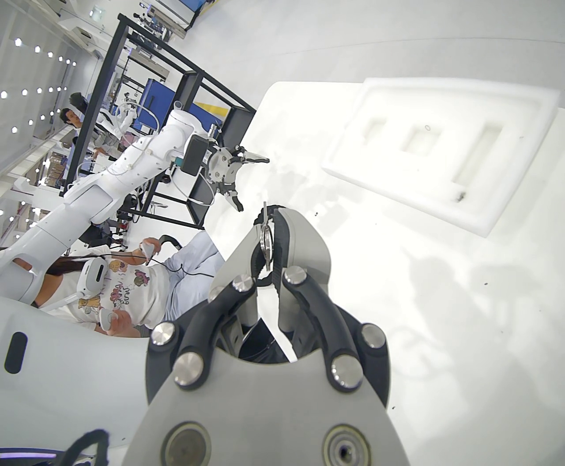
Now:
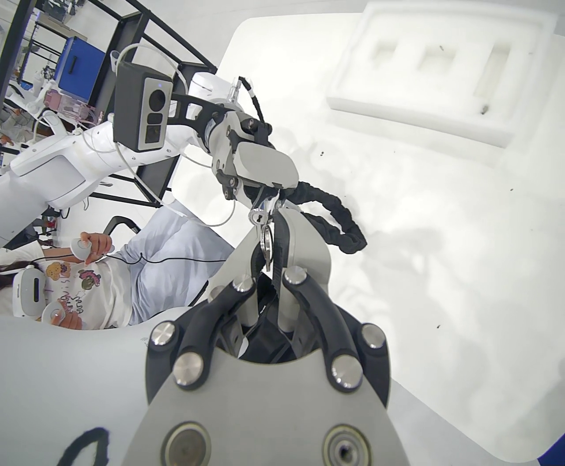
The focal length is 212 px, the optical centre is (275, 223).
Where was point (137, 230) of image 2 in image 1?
[180, 248]
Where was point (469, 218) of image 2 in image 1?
[437, 305]
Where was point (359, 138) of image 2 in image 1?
[348, 205]
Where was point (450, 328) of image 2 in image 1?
[403, 411]
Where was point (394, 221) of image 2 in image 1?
[367, 291]
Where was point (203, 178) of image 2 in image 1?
[228, 217]
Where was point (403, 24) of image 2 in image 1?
[395, 101]
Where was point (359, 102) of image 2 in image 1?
[346, 175]
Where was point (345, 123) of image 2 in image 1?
[339, 188]
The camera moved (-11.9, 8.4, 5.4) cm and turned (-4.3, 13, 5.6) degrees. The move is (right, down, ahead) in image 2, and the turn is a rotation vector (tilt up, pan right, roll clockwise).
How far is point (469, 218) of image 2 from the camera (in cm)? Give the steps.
In image 1: (437, 305)
Lens distortion: too large to triangulate
Depth by eye ≈ 30.1 cm
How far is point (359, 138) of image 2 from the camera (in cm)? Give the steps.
In image 1: (348, 205)
Lens distortion: small
With the camera's turn undone = (348, 205) rotated by (4.3, -13, -5.6) degrees = (295, 186)
Disparity in x = 295 - 359 = -64 px
Pixels from centre = 295 - 275 = 20 px
Depth = (focal length * move right - pixels from centre * move ahead) / disparity = (212 * (-11.9) - 20 * 5.4) / (-64) = (-2522.8 - 108) / (-64) = -2630.8 / (-64) = 41.1 cm
